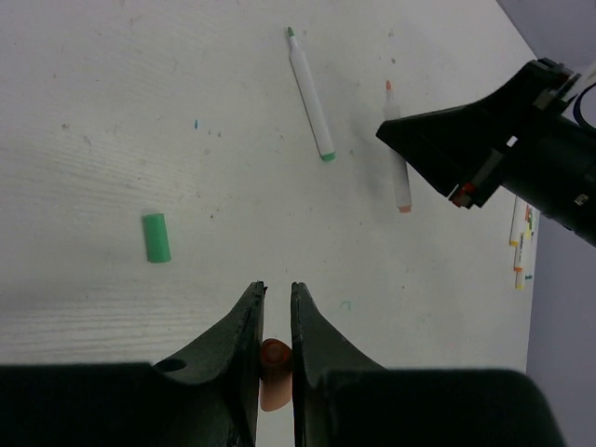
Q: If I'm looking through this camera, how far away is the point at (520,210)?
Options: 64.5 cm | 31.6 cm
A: 64.5 cm
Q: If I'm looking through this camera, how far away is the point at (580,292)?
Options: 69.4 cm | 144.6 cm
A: 69.4 cm
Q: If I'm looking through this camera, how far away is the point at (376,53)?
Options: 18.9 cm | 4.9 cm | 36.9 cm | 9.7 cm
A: 36.9 cm
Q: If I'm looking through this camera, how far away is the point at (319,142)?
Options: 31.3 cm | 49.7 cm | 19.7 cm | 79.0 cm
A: 31.3 cm
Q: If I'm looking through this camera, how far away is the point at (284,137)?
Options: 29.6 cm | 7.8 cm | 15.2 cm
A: 29.6 cm
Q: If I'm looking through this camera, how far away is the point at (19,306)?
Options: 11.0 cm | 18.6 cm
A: 18.6 cm
